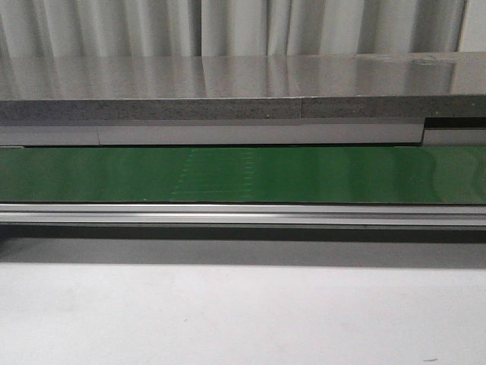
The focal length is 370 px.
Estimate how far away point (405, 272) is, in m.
0.36
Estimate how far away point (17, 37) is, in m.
1.25
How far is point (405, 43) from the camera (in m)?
1.20
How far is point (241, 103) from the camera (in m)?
0.65
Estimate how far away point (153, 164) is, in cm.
44.2
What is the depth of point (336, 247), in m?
0.40
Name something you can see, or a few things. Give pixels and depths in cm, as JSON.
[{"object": "grey stone counter", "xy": [452, 85], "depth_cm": 120.3}, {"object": "green conveyor belt", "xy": [388, 175], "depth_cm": 40.4}, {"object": "white pleated curtain", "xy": [29, 28], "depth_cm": 127.0}, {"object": "aluminium conveyor side rail", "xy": [191, 214], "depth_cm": 36.7}]
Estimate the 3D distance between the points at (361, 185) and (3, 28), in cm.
141.9
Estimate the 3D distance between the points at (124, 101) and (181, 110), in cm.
10.1
